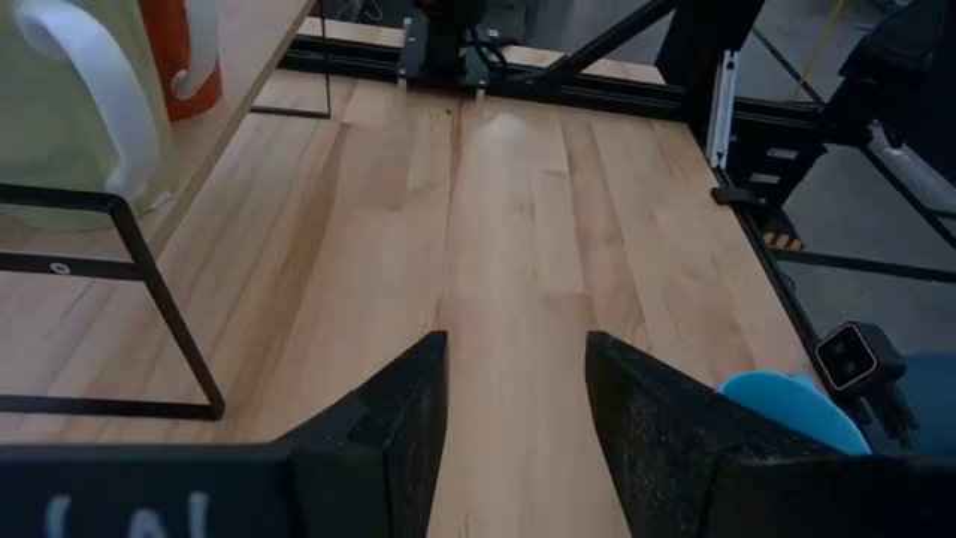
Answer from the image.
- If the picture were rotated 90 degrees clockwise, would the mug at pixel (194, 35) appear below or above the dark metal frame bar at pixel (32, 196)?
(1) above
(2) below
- (2) below
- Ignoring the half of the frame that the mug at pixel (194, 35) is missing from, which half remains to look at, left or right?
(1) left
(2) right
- (1) left
